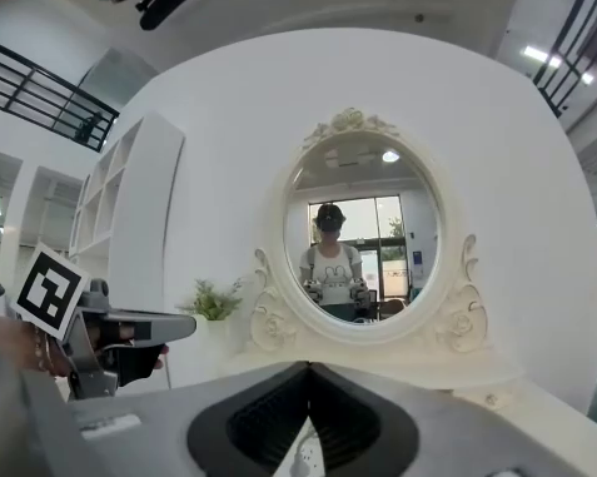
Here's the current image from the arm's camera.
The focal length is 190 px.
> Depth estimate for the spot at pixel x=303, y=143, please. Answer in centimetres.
60.4 centimetres
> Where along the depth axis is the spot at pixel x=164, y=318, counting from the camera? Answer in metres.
0.157 metres
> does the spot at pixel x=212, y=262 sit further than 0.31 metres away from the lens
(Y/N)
Y
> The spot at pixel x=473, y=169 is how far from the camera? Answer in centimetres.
42.1 centimetres
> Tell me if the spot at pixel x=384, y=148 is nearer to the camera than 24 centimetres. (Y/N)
N
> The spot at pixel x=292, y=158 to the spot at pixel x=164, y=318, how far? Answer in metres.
0.573 metres
